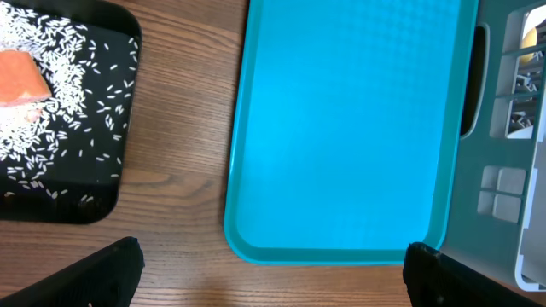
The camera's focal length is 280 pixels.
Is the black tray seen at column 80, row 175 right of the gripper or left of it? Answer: left
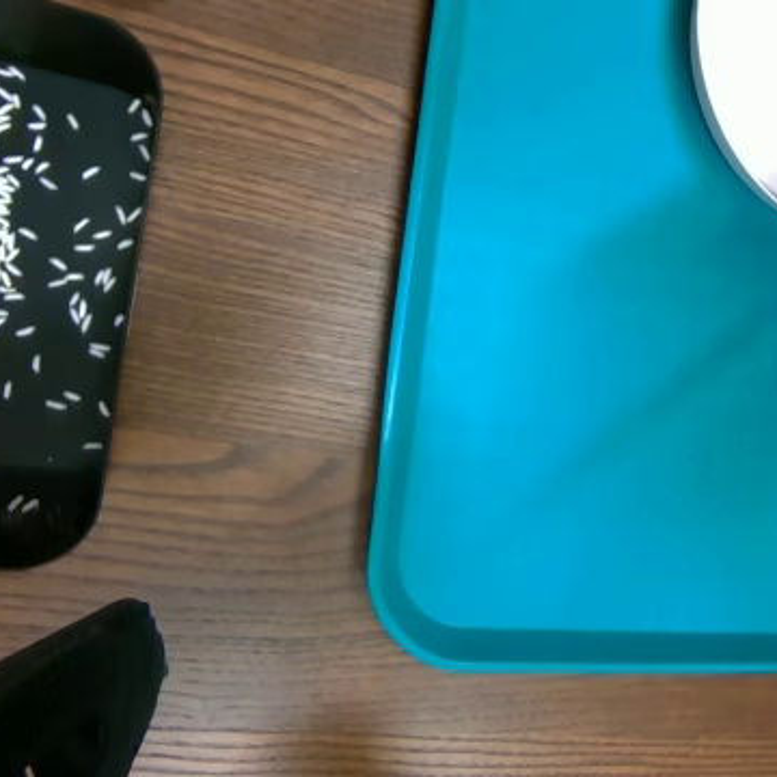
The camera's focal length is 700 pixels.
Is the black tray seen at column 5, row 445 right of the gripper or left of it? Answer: left
